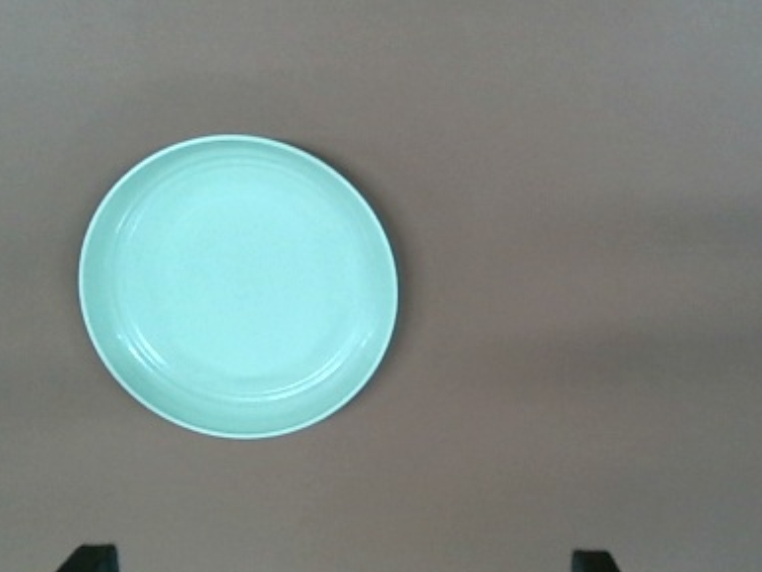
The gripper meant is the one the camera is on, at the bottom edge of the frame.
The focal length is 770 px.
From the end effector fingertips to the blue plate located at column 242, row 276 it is 355 mm.
